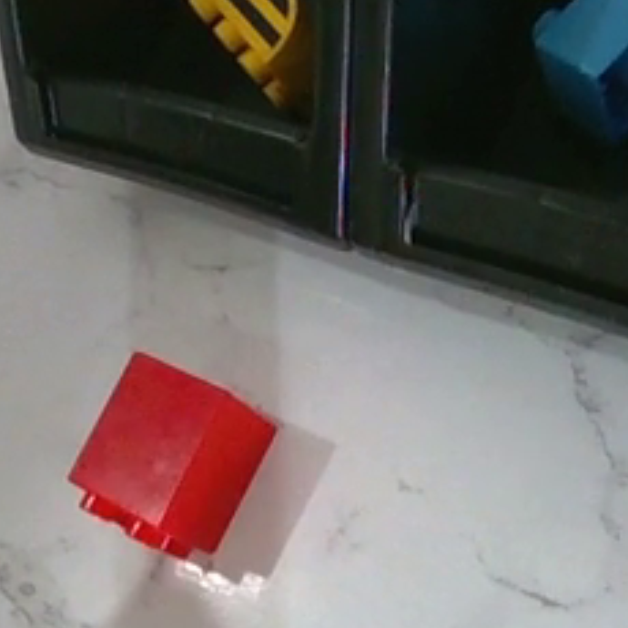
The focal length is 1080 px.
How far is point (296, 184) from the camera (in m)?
0.268
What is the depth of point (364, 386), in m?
0.281
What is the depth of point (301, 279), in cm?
30.2
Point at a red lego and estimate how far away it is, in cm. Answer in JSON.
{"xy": [167, 465], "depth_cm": 26.4}
